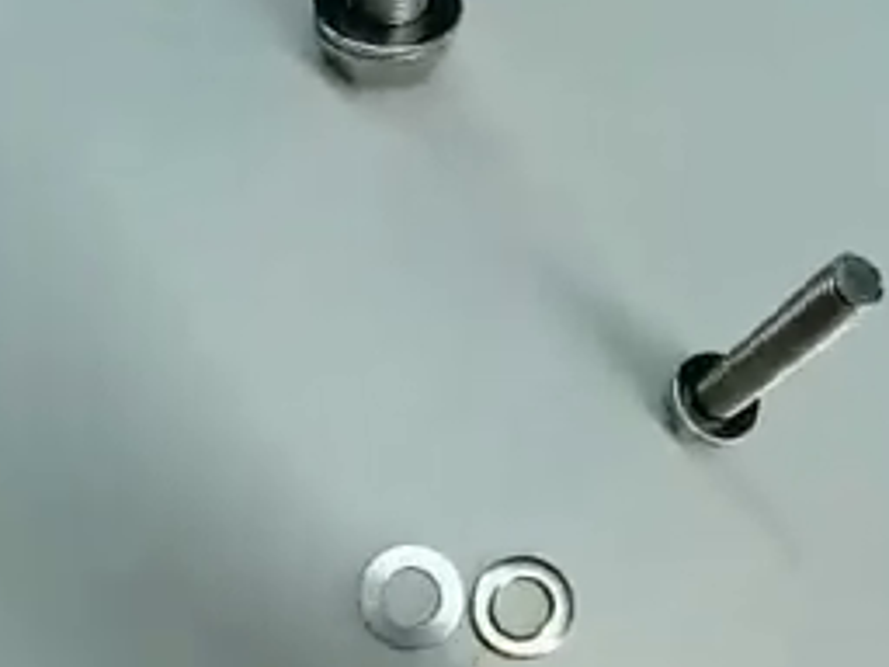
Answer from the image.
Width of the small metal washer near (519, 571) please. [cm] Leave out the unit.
1.9

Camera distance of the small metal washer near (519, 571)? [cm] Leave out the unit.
13.2

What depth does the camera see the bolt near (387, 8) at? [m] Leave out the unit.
0.147

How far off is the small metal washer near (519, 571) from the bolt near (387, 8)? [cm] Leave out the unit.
12.3

